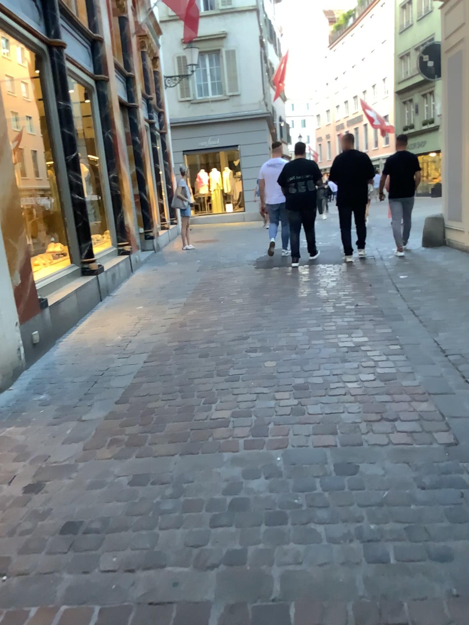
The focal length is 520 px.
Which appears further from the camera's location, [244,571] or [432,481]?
[432,481]

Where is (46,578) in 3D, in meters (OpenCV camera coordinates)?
(-0.65, 0.95, 1.80)

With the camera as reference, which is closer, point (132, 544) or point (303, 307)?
point (132, 544)

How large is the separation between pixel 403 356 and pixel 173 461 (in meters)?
1.83

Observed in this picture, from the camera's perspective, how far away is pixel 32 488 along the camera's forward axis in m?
2.39

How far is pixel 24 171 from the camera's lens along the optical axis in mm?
4449

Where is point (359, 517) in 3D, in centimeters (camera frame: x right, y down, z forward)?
(47, 79, 193)

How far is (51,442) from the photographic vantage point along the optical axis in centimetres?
283

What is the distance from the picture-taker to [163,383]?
3.50 metres

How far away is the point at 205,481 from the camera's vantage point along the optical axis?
2.27m

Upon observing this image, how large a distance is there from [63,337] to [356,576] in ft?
12.8

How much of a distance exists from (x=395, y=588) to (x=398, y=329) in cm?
272

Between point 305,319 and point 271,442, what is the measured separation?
2.17 meters

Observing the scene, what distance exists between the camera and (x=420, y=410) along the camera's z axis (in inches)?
107

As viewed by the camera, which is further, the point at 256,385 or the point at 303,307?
the point at 303,307

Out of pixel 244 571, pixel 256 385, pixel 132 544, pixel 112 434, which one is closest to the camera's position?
pixel 244 571

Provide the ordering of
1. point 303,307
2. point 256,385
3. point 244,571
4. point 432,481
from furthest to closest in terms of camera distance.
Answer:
point 303,307, point 256,385, point 432,481, point 244,571

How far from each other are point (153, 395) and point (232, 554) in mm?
1614

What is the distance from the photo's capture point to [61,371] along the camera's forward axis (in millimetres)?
3980

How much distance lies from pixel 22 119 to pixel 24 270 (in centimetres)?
137

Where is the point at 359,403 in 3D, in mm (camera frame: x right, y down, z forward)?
(701, 542, 2883)

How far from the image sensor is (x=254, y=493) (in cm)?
214

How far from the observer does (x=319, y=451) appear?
2412mm
